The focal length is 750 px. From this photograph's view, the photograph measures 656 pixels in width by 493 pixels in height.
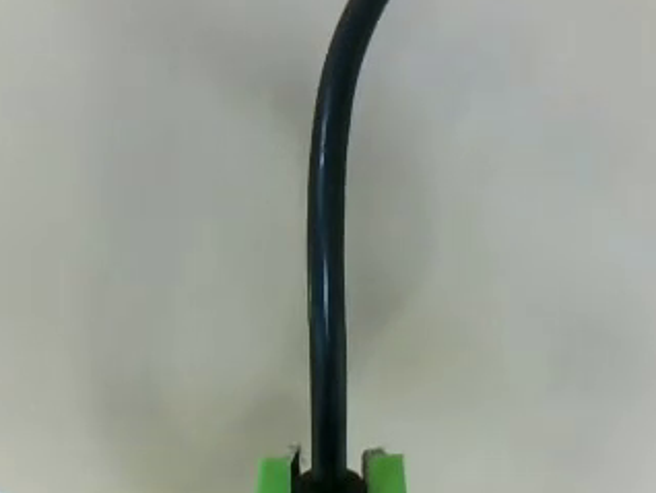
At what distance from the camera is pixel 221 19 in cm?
20.1

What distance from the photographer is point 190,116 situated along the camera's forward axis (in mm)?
207

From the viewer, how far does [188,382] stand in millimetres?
225

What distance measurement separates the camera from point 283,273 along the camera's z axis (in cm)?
21.7

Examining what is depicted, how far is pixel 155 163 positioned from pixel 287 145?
0.126 ft

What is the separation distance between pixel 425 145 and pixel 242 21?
0.203ft

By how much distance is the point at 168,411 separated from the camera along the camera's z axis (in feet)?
0.745

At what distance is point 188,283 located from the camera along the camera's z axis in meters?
0.218

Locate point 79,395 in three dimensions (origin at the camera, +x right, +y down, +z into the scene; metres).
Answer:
(-0.079, 0.047, 0.226)

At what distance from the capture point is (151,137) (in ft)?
0.683

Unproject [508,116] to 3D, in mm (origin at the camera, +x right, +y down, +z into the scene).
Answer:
(51, -37, 206)

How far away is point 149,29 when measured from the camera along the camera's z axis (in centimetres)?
20.2

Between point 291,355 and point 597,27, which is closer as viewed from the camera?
point 597,27

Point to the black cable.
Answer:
[324, 265]

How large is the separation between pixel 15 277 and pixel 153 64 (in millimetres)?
78

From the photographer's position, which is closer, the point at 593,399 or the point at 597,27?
the point at 597,27

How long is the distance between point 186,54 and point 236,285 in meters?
0.068
